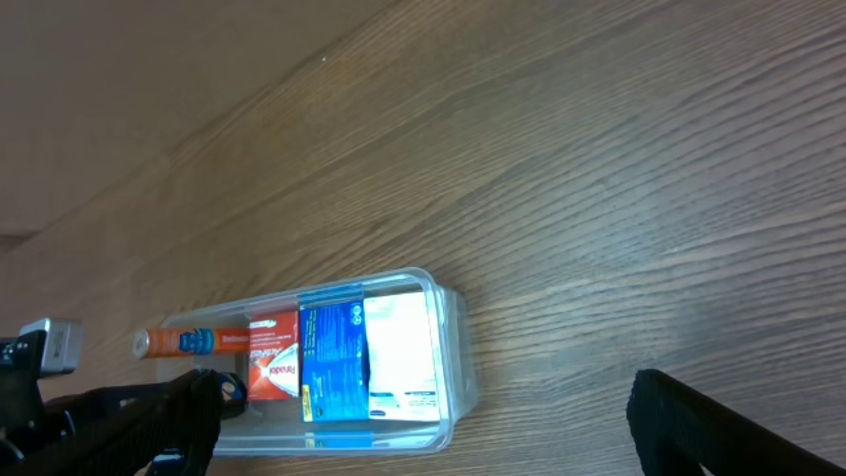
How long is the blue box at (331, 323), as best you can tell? around 11 centimetres
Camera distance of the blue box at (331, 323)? around 43 centimetres
